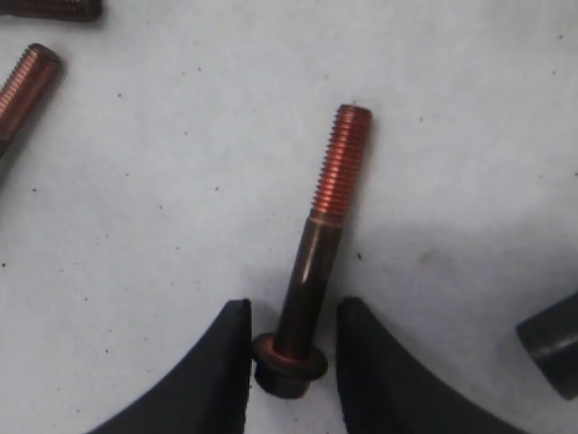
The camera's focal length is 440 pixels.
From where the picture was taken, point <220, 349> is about 85 mm away.
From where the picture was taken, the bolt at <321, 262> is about 106 mm away.
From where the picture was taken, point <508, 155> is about 104 mm away.
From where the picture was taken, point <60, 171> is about 136 mm away.
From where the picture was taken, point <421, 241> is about 112 mm away.
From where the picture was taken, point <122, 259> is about 135 mm away.
